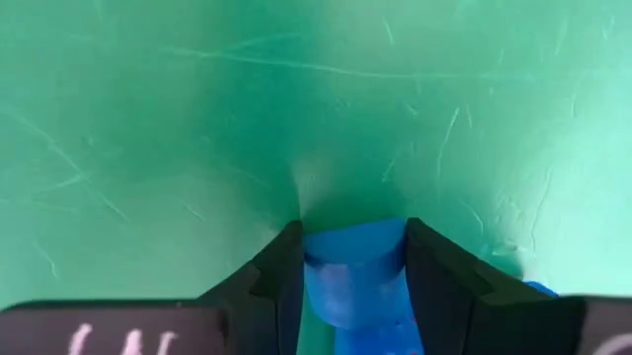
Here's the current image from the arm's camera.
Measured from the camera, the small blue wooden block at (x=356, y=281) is four inches away.
